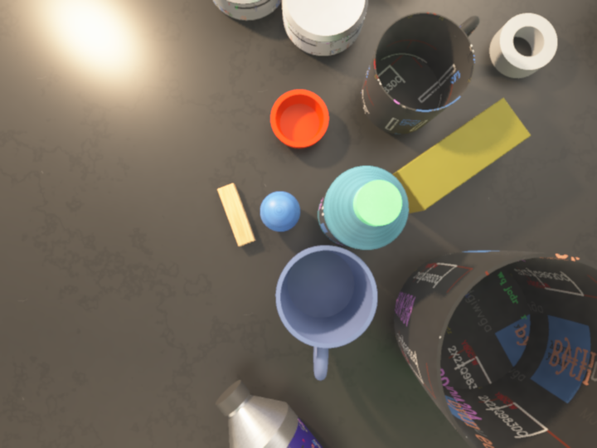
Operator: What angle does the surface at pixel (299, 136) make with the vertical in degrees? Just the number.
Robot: 90
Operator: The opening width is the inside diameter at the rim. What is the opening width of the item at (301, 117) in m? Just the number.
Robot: 0.049
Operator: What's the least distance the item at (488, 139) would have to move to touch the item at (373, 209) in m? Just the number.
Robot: 0.020
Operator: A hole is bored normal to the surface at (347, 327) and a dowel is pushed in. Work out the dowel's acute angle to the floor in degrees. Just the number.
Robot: 2
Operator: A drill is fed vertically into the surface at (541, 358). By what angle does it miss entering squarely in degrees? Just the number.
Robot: 86
